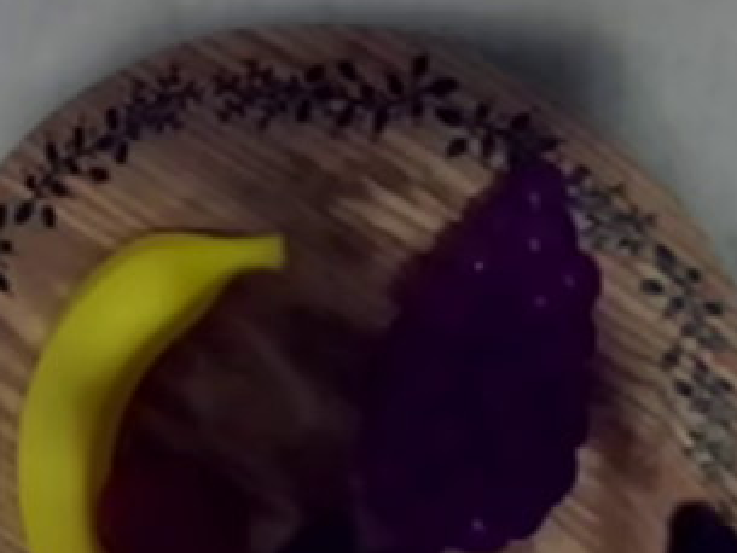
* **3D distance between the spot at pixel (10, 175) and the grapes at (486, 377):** 0.174 m.
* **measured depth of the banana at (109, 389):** 0.277 m.
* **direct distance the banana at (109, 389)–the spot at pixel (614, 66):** 0.186 m.
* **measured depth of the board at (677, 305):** 0.273 m.
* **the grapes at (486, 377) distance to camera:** 0.244 m.
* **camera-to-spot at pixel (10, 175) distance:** 0.301 m.
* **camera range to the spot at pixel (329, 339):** 0.294 m.
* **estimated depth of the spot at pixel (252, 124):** 0.291 m.
